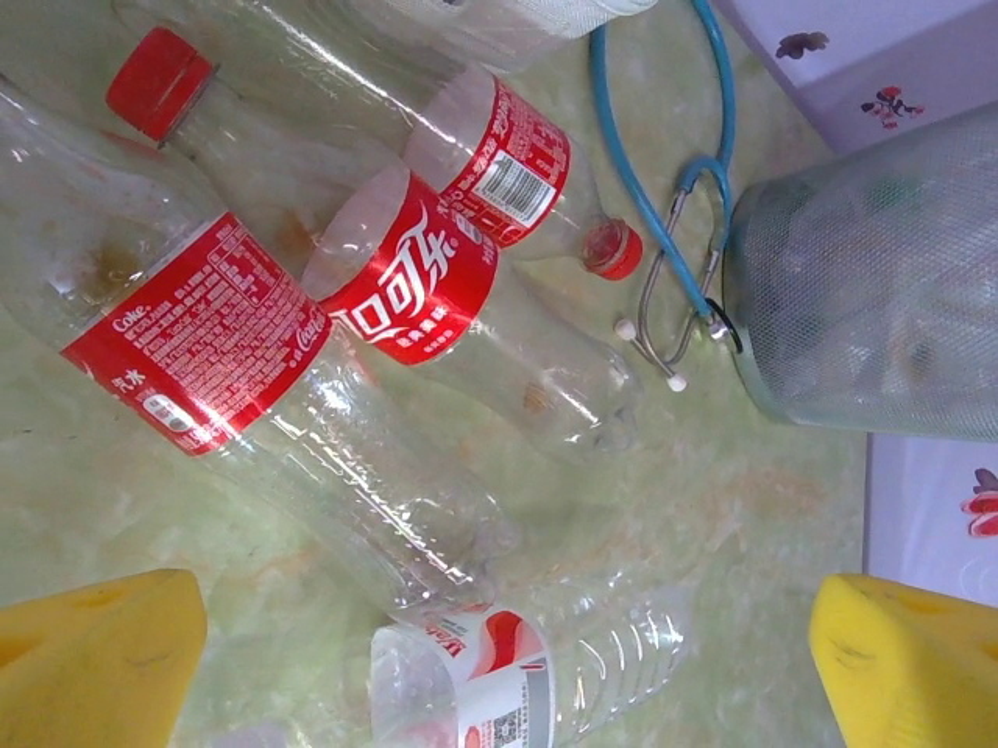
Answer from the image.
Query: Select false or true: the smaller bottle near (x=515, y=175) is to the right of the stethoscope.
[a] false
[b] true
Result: a
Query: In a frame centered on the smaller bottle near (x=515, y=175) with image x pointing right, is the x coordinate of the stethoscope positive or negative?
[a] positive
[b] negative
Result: a
